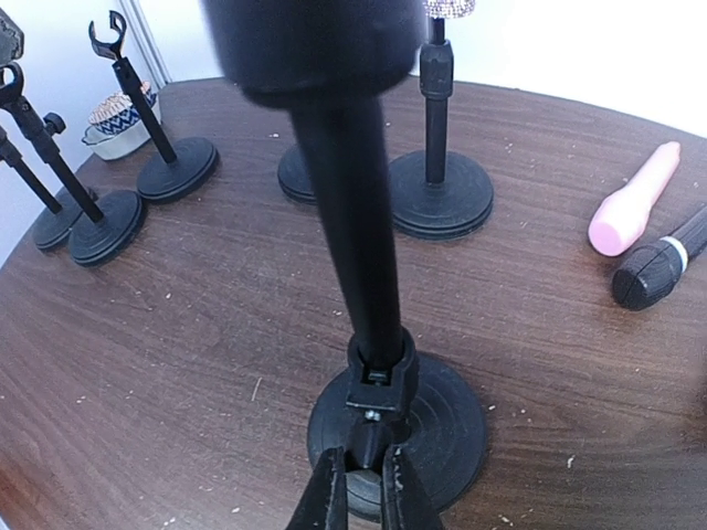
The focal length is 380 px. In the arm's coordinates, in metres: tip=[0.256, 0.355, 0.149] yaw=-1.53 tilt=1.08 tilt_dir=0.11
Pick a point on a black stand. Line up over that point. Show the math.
Black stand: at (440, 188)
Spot straight below the gripper: (394, 489)
Error right in the image ≈ 0.056 m
Error up in the image ≈ 0.235 m
Image right, in the arm's axes = (cos(yaw), sin(yaw)) = (cos(-1.53), sin(-1.53)) = (0.041, -0.999)
Image up, in the arm's axes = (-sin(yaw), cos(yaw)) = (0.999, 0.041)
Move = error right × image right + error up × image up = 0.056 × (0.041, -0.999) + 0.235 × (0.999, 0.041) = (0.237, -0.046) m
Goal = tip + move = (0.256, 0.355) + (0.237, -0.046) = (0.493, 0.309) m
Length of the move = √(0.237² + (-0.046)²) = 0.241 m
Lined up to begin with (within 0.02 m)? 0.241 ≥ 0.02, so no
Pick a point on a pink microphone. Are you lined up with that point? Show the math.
Pink microphone: at (620, 221)
Spot straight below the gripper: (394, 489)
Error right in the image ≈ 0.198 m
Error up in the image ≈ 0.166 m
Image right, in the arm's axes = (cos(yaw), sin(yaw)) = (cos(-1.53), sin(-1.53)) = (0.041, -0.999)
Image up, in the arm's axes = (-sin(yaw), cos(yaw)) = (0.999, 0.041)
Move = error right × image right + error up × image up = 0.198 × (0.041, -0.999) + 0.166 × (0.999, 0.041) = (0.174, -0.191) m
Goal = tip + move = (0.256, 0.355) + (0.174, -0.191) = (0.430, 0.164) m
Length of the move = √(0.174² + (-0.191)²) = 0.258 m
Lined up (within 0.02 m)? 0.258 ≥ 0.02, so no
